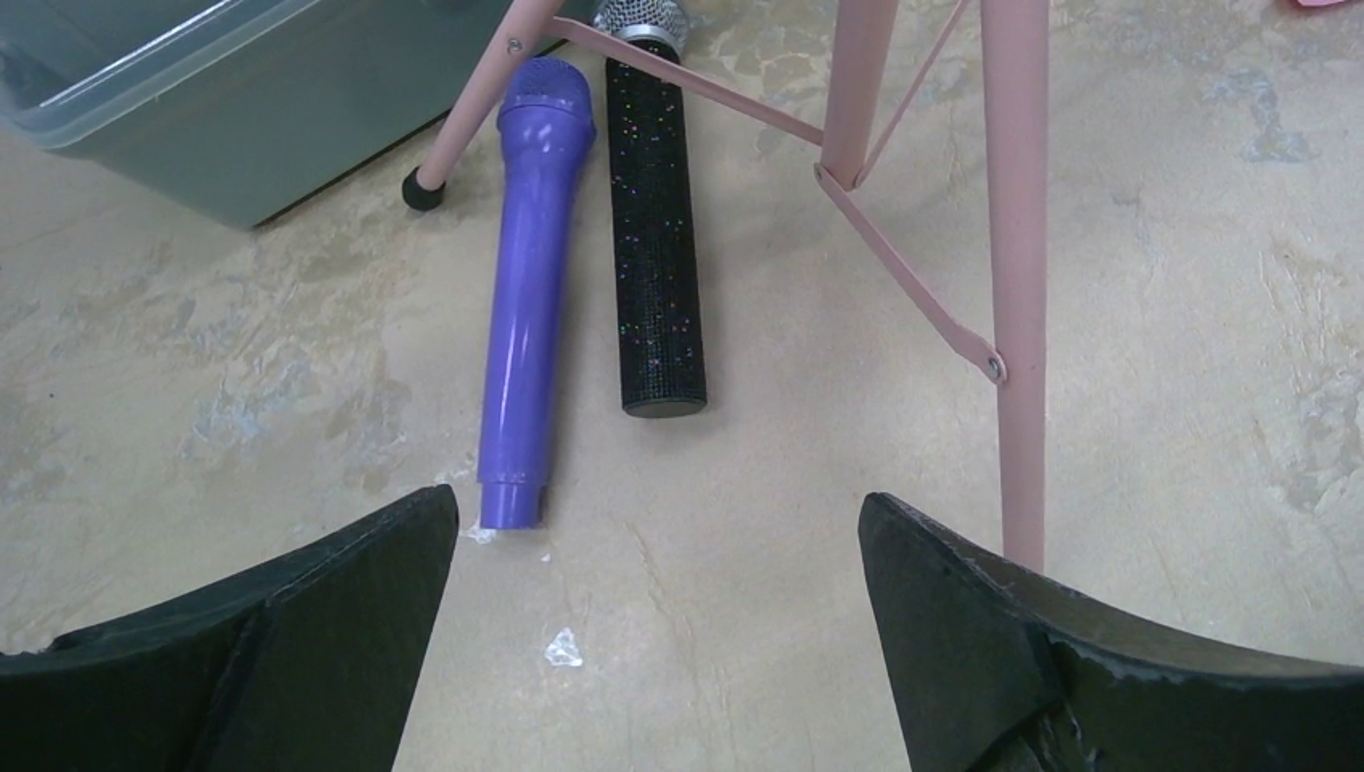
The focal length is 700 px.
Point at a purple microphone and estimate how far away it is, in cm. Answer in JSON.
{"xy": [547, 127], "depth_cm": 33.6}
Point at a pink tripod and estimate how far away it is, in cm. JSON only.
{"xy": [1010, 361], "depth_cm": 19.7}
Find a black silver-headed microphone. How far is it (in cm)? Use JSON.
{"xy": [645, 124], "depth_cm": 33.8}
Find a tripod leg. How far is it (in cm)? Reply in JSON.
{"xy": [1010, 217], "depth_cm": 17.3}
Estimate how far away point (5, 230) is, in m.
0.408
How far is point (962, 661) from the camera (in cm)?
9.3
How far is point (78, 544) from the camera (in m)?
0.352
